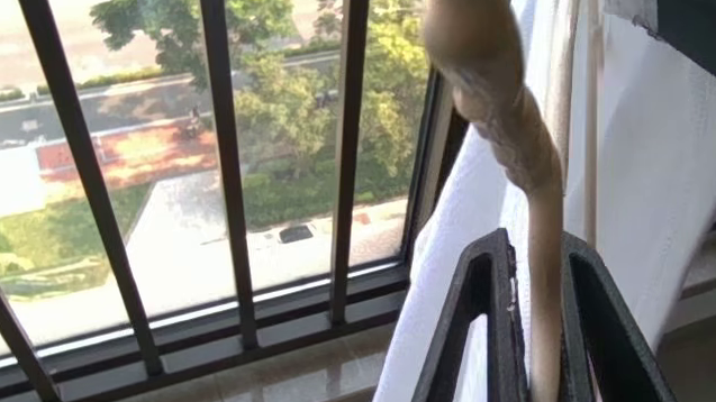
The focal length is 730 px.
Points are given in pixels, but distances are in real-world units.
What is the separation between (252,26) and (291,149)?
0.150 metres

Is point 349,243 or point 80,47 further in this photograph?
point 349,243

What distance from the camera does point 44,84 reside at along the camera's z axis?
0.600m

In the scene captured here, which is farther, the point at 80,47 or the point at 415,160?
the point at 415,160

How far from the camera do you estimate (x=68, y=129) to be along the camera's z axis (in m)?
0.604

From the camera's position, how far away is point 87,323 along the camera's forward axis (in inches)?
32.49

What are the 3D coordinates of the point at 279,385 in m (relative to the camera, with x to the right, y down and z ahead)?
(-0.088, 0.222, 0.880)

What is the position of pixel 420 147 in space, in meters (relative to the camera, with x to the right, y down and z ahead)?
(0.076, -0.057, 0.822)

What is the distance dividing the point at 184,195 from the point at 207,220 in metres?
0.044

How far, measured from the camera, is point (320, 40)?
665 millimetres

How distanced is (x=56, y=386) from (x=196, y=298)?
0.167 metres

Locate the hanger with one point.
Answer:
[489, 62]

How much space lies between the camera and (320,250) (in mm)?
885

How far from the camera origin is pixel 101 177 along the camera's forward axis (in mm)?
643

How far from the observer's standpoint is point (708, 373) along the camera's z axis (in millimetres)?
1232

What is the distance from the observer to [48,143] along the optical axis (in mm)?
639

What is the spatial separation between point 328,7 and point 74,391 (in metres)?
0.484
